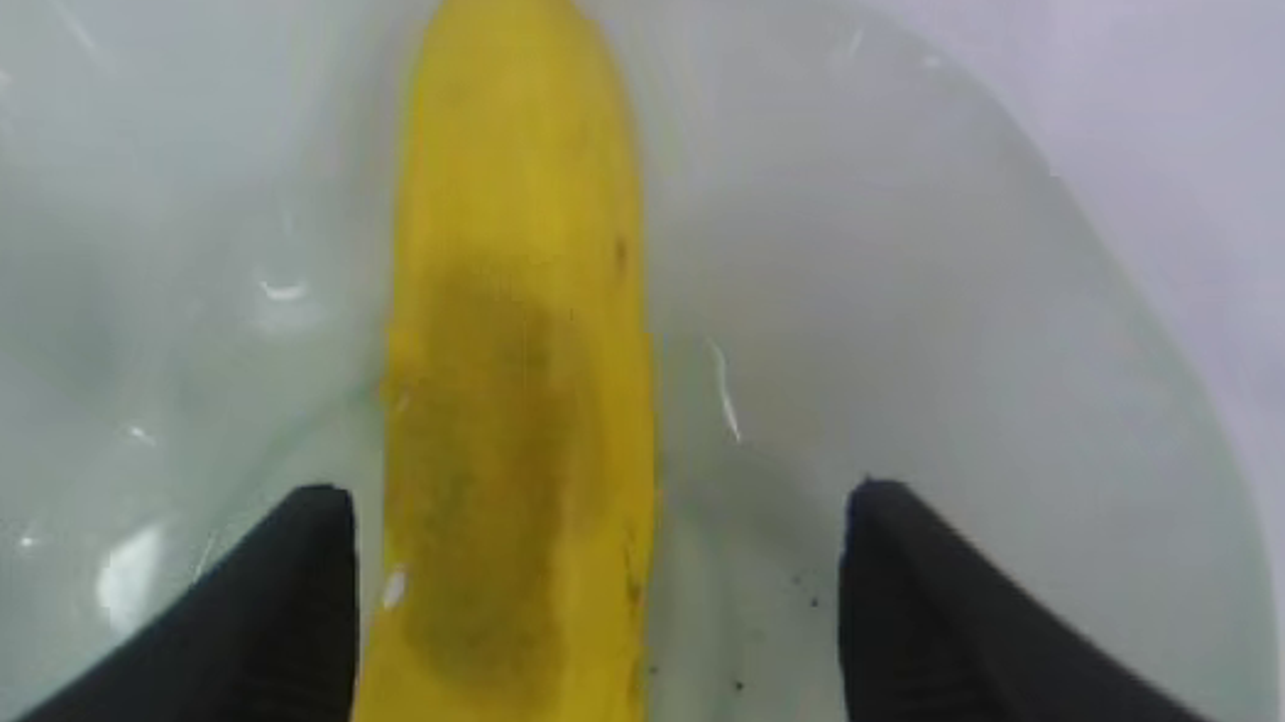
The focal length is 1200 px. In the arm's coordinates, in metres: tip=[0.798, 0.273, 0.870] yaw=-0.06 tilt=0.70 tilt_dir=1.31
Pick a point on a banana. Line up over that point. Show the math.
Banana: at (520, 417)
Going straight down, the gripper lands at: (550, 588)
Offset right in the image ≈ -0.005 m
Offset up in the image ≈ 0.022 m
Image right, in the arm's axes = (cos(yaw), sin(yaw)) = (cos(-0.06), sin(-0.06)) = (0.998, -0.060)
Image up, in the arm's axes = (-sin(yaw), cos(yaw)) = (0.060, 0.998)
Move = offset right * image right + offset up * image up = -0.005 * (0.998, -0.060) + 0.022 * (0.060, 0.998) = (-0.004, 0.022) m
Target = tip + move = (0.798, 0.273) + (-0.004, 0.022) = (0.794, 0.295) m
Distance to move = sqrt((-0.004)^2 + 0.022^2) = 0.022 m
Lined up to begin with (within 0.02 m)? 0.022 >= 0.02, so no
